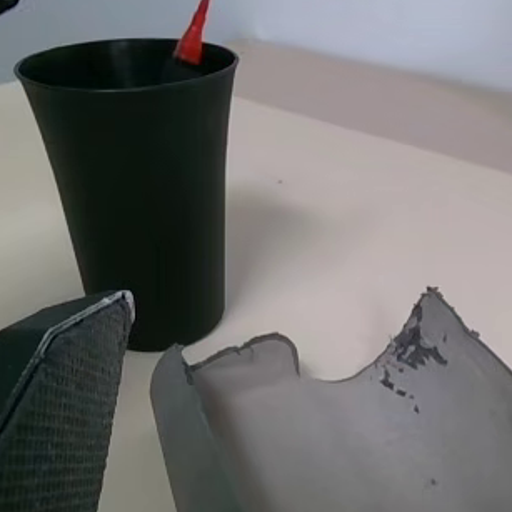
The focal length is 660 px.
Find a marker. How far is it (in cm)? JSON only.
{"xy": [190, 34], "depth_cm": 25.7}
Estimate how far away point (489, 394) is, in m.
0.218
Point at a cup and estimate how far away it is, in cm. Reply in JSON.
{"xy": [135, 179], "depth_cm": 23.1}
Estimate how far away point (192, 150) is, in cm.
23.8
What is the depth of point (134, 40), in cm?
27.7
